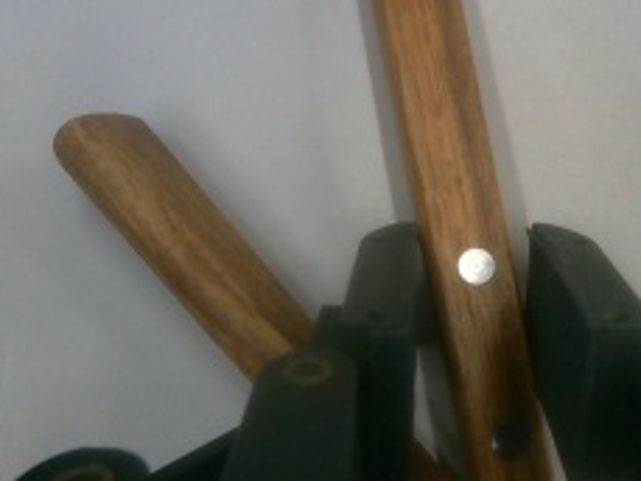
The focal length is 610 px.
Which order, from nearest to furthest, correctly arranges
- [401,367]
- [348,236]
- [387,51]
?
[401,367] < [387,51] < [348,236]

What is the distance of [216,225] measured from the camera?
0.11 meters

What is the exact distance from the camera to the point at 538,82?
112 mm

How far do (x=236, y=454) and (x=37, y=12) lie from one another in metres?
0.11

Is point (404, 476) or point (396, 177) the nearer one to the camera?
point (404, 476)

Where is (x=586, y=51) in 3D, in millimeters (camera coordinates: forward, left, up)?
(112, -52, 37)

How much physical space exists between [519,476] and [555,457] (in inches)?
0.86

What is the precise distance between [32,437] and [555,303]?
9.6 cm

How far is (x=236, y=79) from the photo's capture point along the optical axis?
0.397 ft

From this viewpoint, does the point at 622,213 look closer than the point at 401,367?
No

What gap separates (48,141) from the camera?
125 millimetres

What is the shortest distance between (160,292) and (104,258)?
1.2 cm

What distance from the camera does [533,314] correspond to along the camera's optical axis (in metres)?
0.08

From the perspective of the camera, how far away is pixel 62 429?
4.63 inches

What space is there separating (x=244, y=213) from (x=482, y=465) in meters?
0.06

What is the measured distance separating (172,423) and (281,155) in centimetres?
5.3

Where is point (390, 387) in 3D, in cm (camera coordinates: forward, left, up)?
(6.9, -0.8, -1.7)

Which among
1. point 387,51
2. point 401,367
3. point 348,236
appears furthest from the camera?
point 348,236

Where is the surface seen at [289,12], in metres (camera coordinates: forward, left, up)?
(0.121, 0.006, 0.045)

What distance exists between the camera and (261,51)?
0.12 meters

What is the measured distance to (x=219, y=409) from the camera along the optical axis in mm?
114

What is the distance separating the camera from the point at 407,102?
0.09 metres
